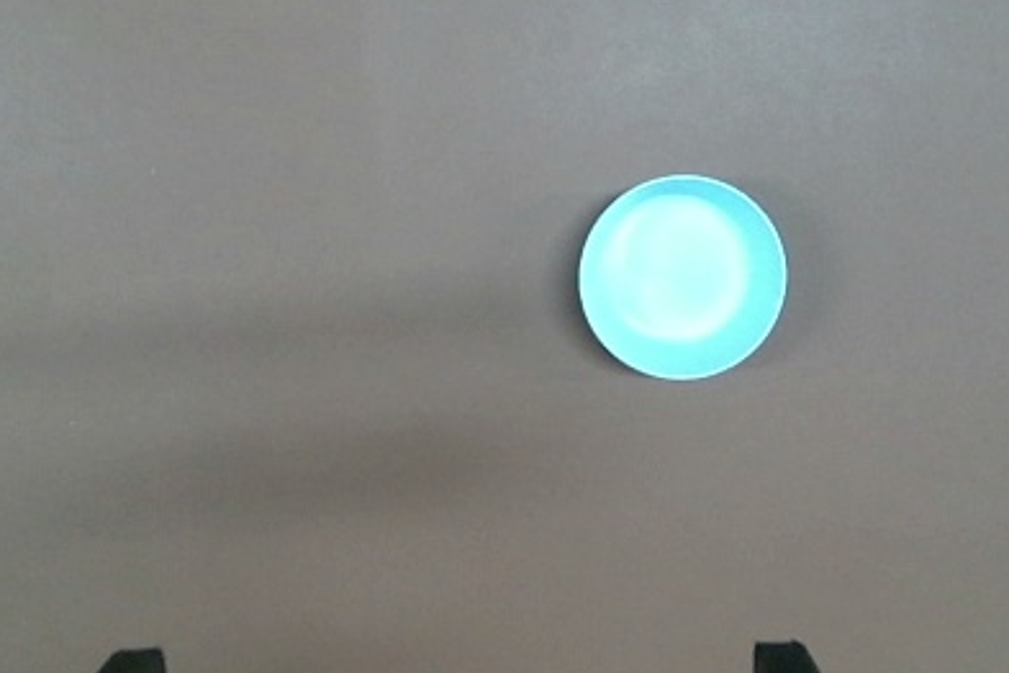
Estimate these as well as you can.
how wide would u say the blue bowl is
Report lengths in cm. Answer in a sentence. I'd put it at 12.1 centimeters.
